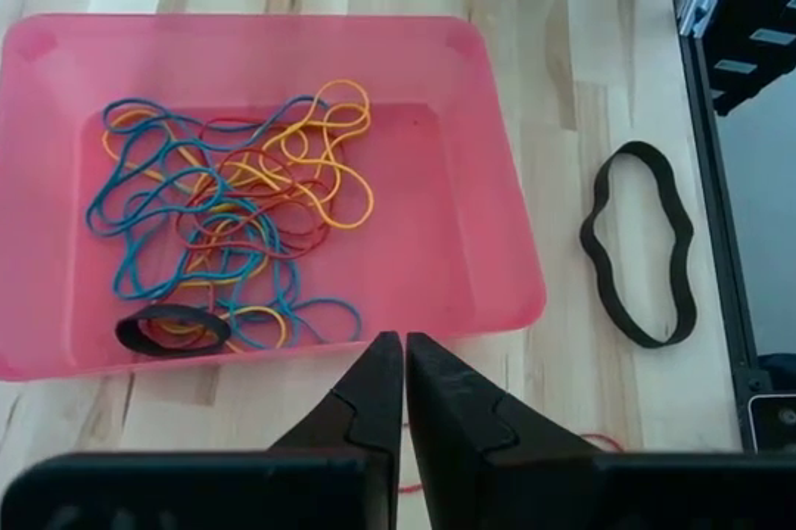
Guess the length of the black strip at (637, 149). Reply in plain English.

The real-world length of the black strip at (637, 149) comes to approximately 5.3 in.

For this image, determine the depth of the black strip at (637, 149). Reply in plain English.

In camera coordinates, the black strip at (637, 149) has a depth of 13.5 in.

